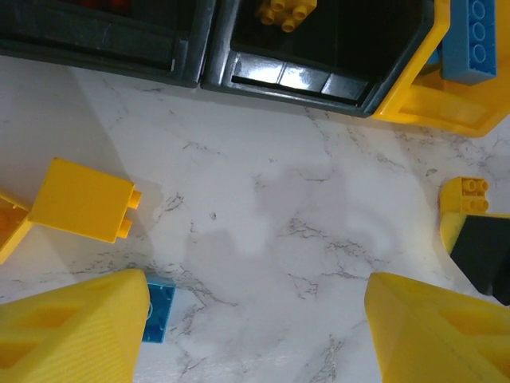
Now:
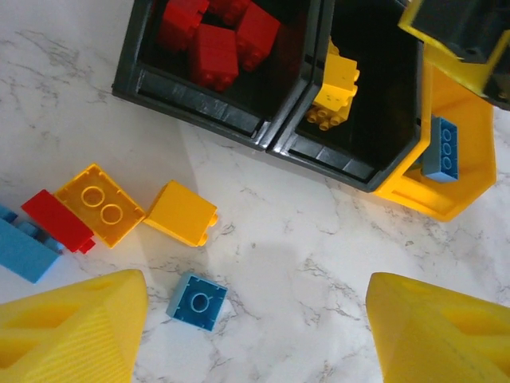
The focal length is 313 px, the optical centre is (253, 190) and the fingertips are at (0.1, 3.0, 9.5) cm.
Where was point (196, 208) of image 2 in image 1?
[101, 192]
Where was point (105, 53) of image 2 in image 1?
out of view
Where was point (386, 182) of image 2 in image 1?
[389, 98]
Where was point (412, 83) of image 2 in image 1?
out of view
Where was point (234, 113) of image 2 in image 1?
[131, 37]
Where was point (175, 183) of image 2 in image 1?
[62, 162]
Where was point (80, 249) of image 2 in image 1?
out of view
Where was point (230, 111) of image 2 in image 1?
[122, 34]
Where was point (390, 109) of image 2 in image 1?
out of view
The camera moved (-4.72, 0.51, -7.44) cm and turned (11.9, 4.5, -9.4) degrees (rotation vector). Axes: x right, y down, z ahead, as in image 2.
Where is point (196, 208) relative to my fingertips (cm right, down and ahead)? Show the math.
In image 1: (101, 192)
Lens distortion: small
Without the rotation = (101, 192) rotated by (-11.9, -4.5, 9.4) degrees = (63, 230)
Parallax in x = 63 - 196 = -133 px
Pixels from centre = 63 - 253 = -190 px
Depth = (focal length * move right - pixels from centre * move ahead) / parallax = (313 * (-4.72) - (-190) * (-7.44)) / (-133) = (-1477.36 - 1413.6) / (-133) = -2890.96 / (-133) = 21.7 cm
Right of the camera = (x - centre x) * depth / focal length = (196 - 253) * 21.7 / 313 = -4.0 cm
Down from the camera = (y - centre y) * depth / focal length = (208 - 190) * 21.7 / 313 = 1.2 cm
Offset = (right, down, depth) - fingertips = (-4.0, 1.2, 21.7) - (0.1, 3.0, 9.5) = (-4.1, -1.8, 12.2) cm
Is that point where the fingertips would close? no
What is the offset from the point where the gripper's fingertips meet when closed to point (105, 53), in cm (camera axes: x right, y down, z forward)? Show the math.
In image 1: out of view, so can't triangulate
Depth by eye ≈ 23.6 cm
Right of the camera ≈ -11.3 cm
Down from the camera ≈ -10.5 cm
Offset = (right, down, depth) - fingertips = (-11.3, -10.5, 23.6) - (0.1, 3.0, 9.5) = (-11.4, -13.5, 14.1) cm
Is that point where the fingertips would close? no
